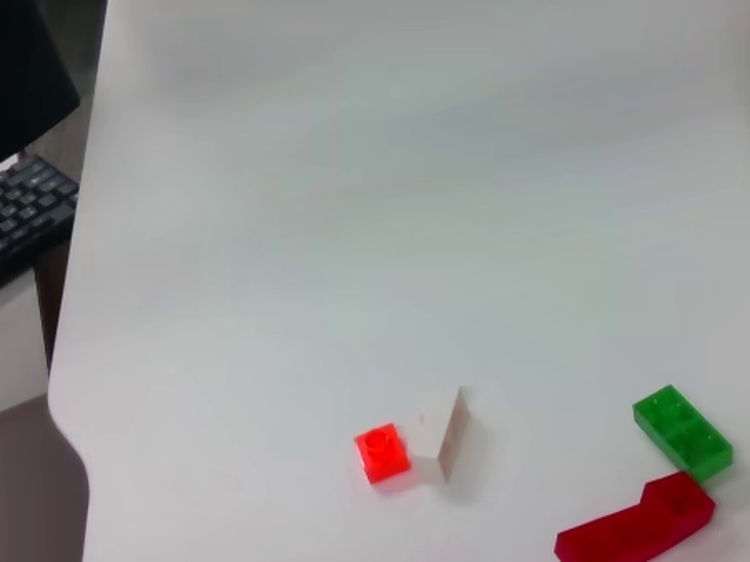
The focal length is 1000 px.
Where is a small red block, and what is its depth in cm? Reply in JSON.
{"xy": [381, 448], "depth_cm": 34.8}
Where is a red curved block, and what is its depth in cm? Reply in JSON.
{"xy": [617, 542], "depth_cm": 30.6}
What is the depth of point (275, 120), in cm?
52.9
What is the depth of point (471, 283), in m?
0.411
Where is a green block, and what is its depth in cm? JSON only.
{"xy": [671, 419], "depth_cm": 33.0}
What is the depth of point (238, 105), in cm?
54.7
